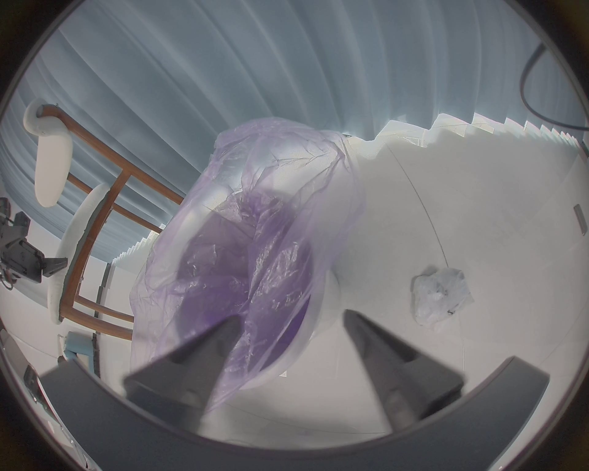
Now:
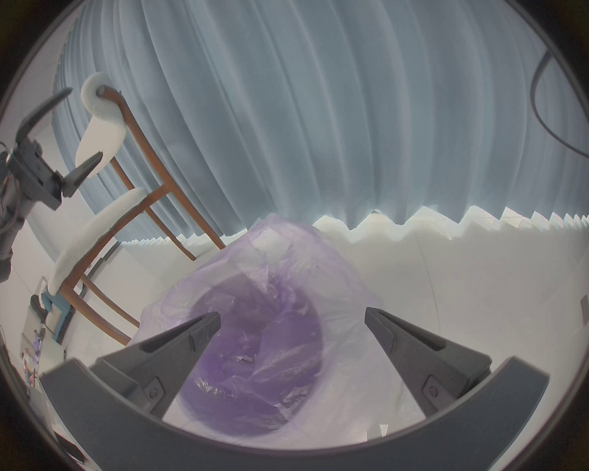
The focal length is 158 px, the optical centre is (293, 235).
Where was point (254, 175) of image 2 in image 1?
[210, 132]
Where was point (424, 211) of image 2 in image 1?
[393, 125]
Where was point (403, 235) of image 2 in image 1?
[376, 151]
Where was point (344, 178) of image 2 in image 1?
[300, 103]
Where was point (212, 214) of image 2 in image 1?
[182, 187]
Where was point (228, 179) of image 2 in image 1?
[184, 143]
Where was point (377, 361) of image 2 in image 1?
[380, 271]
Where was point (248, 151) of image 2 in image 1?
[197, 109]
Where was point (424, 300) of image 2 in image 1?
[411, 204]
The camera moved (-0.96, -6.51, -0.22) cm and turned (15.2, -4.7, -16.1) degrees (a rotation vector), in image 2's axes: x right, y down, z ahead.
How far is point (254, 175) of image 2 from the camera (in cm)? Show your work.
In image 1: (210, 132)
Lens distortion: too large to triangulate
Estimated depth ≈ 57.8 cm
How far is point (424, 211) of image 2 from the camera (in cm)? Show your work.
In image 1: (393, 125)
Lens distortion: too large to triangulate
Estimated depth ≈ 47.4 cm
